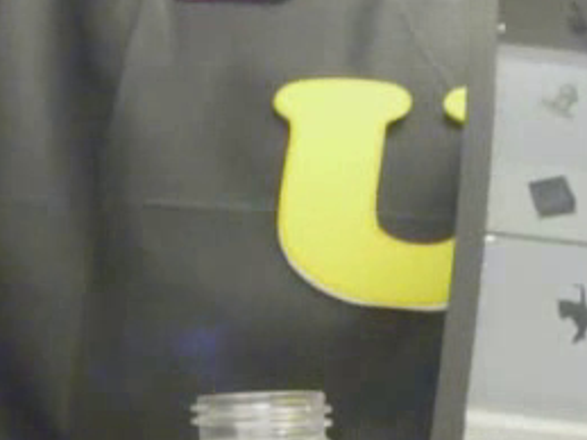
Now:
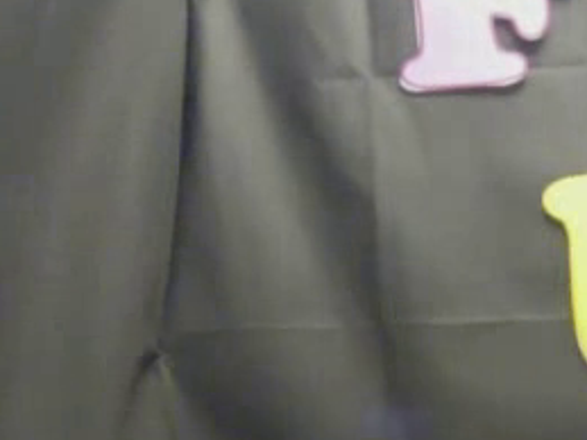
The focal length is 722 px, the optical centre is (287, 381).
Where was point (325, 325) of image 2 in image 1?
[48, 202]
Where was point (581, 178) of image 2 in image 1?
[318, 81]
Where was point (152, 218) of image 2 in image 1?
out of view
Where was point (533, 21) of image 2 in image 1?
out of view
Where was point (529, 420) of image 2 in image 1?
[224, 306]
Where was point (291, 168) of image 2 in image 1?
[56, 59]
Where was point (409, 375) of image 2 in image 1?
[114, 254]
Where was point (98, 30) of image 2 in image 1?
out of view
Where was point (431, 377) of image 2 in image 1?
[134, 258]
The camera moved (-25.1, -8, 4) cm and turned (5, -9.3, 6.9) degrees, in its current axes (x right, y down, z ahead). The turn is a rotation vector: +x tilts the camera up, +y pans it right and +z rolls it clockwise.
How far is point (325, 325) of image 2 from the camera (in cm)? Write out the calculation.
In image 1: (48, 202)
Lens distortion: too large to triangulate
Depth ~ 96.5 cm
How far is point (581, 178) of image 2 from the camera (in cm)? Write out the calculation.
In image 1: (318, 81)
Lens distortion: too large to triangulate
Depth ~ 87.0 cm
